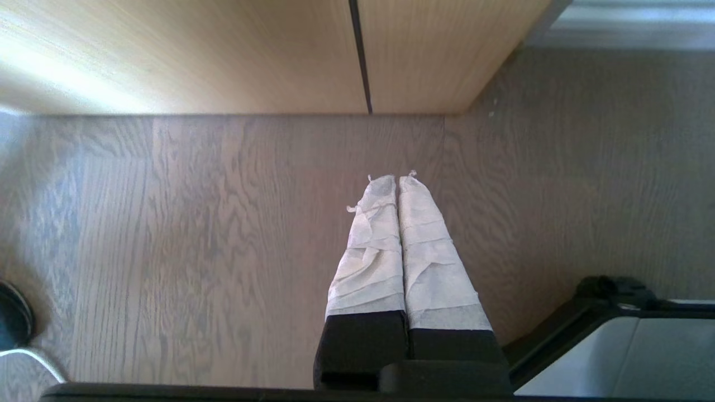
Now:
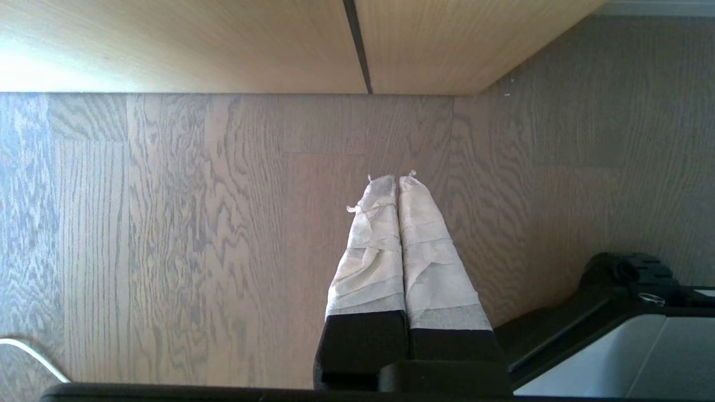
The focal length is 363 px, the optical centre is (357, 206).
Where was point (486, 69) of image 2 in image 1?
[468, 80]
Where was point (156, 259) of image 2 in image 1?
[168, 268]
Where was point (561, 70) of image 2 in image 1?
[537, 93]
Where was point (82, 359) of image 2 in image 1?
[87, 369]
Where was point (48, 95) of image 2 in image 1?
[84, 118]
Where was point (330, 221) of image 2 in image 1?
[334, 229]
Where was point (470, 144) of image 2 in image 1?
[461, 157]
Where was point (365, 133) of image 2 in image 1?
[365, 148]
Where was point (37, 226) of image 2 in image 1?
[59, 237]
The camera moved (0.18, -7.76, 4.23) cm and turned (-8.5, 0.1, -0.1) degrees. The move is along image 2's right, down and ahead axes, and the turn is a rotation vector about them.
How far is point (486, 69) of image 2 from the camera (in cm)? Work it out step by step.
Match in image 1: (468, 80)
Lens distortion: small
Without the rotation = (468, 80) rotated by (8.5, -0.1, 0.1) degrees = (475, 16)
Parallax in y = 16 − 69 = -53 px
Pixels from centre = 16 − 206 = -190 px
Depth = (focal length × move down − pixels from centre × move ahead) ÷ parallax = (363 × (-7.76) − (-190) × 4.23) ÷ (-53) = (-2816.88 − (-803.7)) ÷ (-53) = -2013.18 ÷ (-53) = 38.0 cm
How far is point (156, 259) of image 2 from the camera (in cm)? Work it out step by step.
Match in image 1: (168, 268)
Lens distortion: small
Without the rotation = (168, 268) rotated by (8.5, -0.1, 0.1) degrees = (170, 213)
Parallax in y = 213 − 259 = -46 px
Pixels from centre = 213 − 206 = 7 px
Depth = (focal length × move down − pixels from centre × move ahead) ÷ parallax = (363 × (-7.76) − 7 × 4.23) ÷ (-46) = (-2816.88 − 29.61) ÷ (-46) = -2846.49 ÷ (-46) = 61.9 cm
